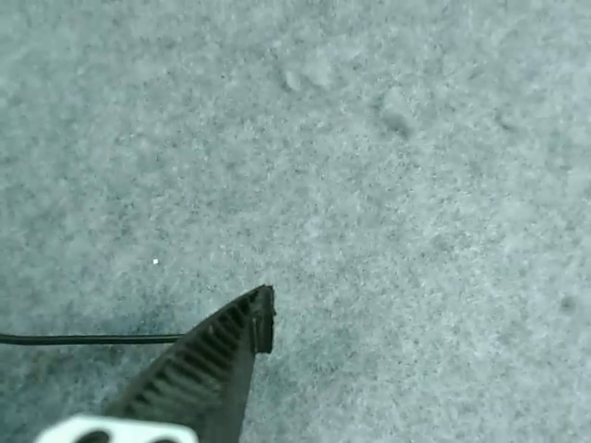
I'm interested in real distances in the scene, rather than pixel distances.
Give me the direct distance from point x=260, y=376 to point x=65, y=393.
approximately 0.073 m
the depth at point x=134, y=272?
approximately 0.167 m
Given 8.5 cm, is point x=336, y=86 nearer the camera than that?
nope
